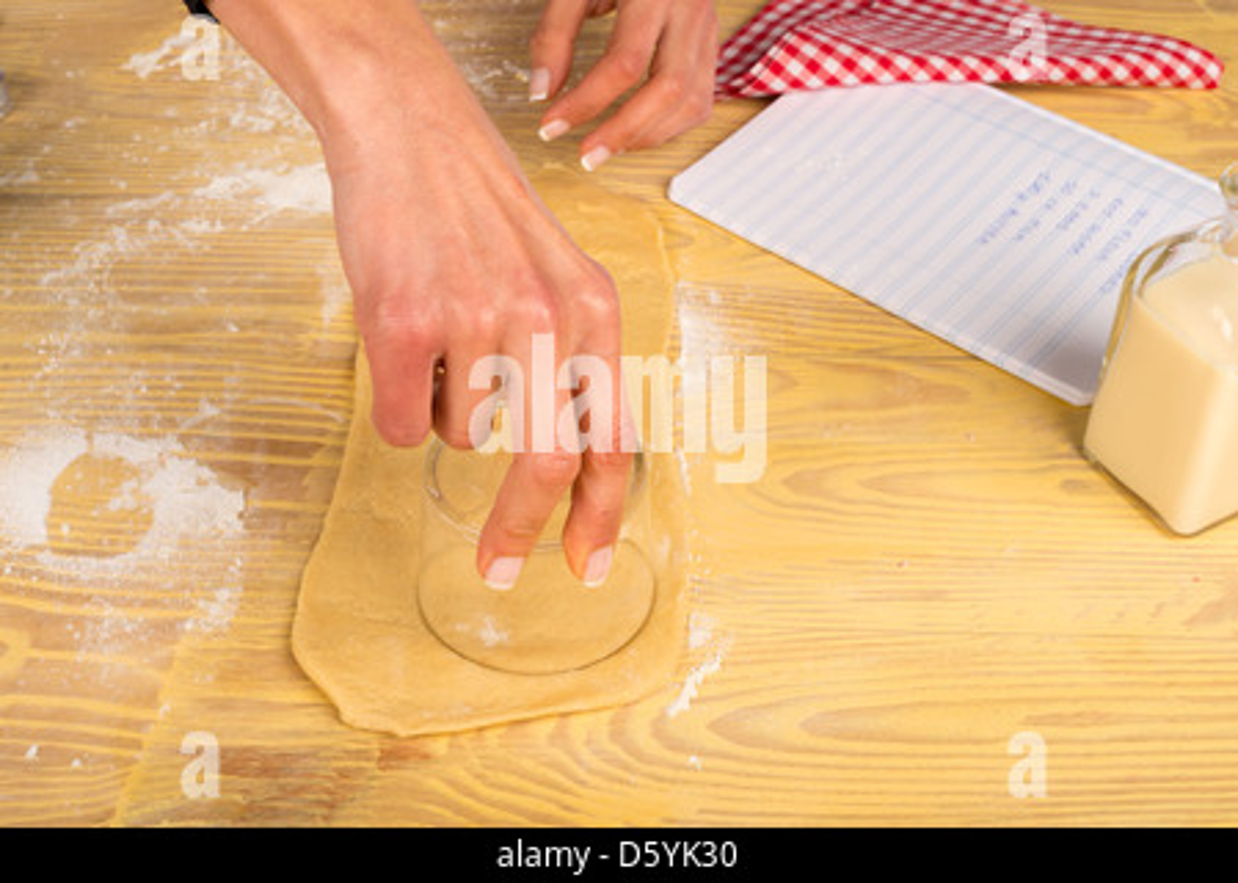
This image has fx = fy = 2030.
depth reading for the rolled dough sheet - 671 millimeters.
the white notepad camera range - 776 millimeters.
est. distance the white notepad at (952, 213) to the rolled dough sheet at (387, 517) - 256 millimeters.
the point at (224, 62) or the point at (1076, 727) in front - The point at (1076, 727).
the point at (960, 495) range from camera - 681 millimeters.
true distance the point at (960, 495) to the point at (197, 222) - 310 millimeters.
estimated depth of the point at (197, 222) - 777 millimeters.
